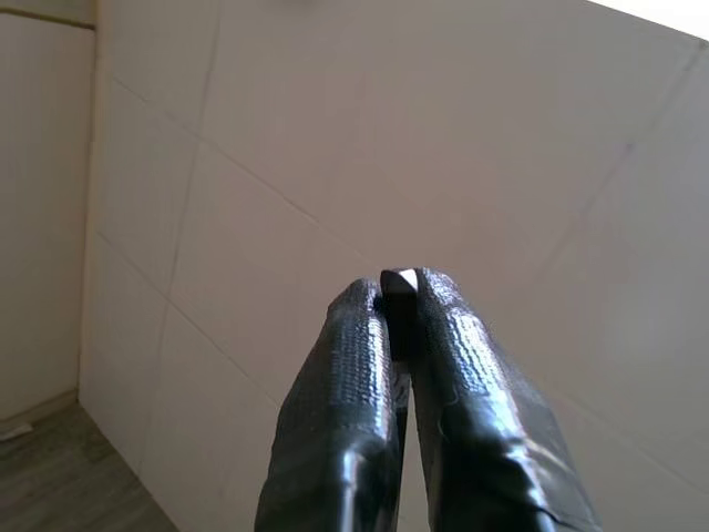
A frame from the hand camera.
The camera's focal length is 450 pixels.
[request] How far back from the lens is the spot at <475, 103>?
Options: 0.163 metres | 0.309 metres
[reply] 0.309 metres
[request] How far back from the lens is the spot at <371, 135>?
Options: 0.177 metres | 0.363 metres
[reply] 0.363 metres
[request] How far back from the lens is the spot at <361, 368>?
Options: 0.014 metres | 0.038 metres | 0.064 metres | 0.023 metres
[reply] 0.064 metres
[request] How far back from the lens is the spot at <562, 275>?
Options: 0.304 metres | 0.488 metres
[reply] 0.304 metres
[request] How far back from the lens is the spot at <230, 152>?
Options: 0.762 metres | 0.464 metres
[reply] 0.464 metres
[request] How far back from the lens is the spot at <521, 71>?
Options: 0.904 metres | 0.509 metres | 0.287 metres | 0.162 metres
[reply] 0.287 metres
